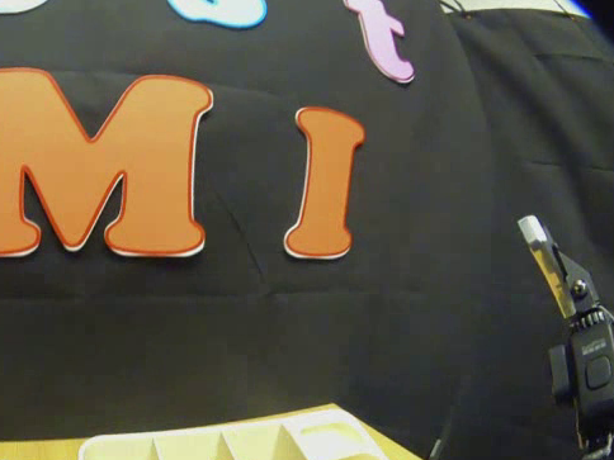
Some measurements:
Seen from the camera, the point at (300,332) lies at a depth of 727mm.
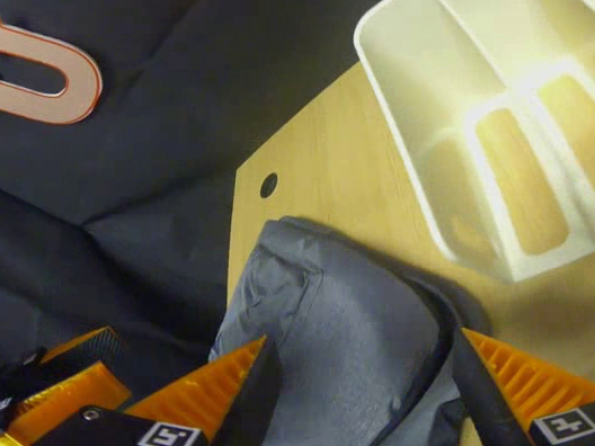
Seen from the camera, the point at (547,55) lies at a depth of 268mm.
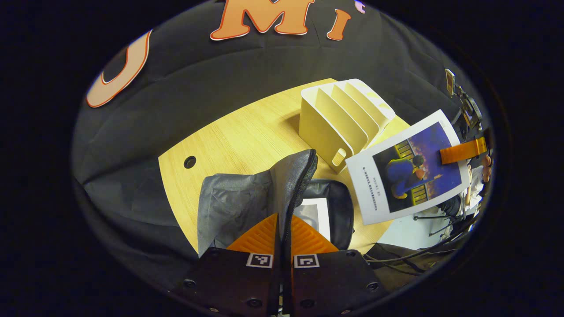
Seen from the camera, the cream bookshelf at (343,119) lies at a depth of 365mm.
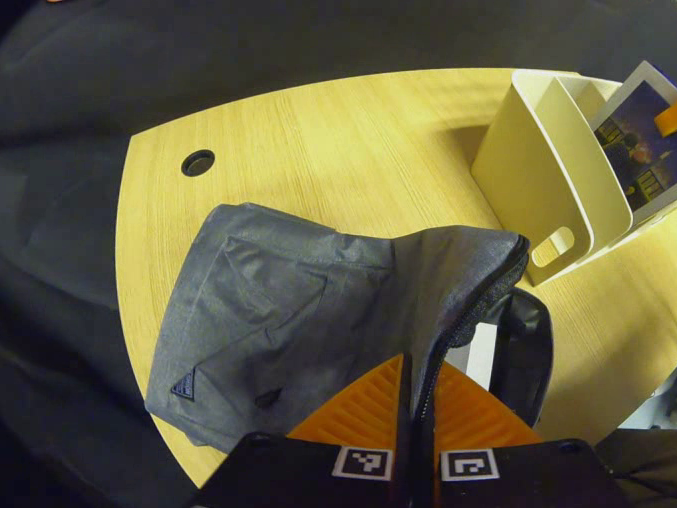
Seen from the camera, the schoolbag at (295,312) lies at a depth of 333mm.
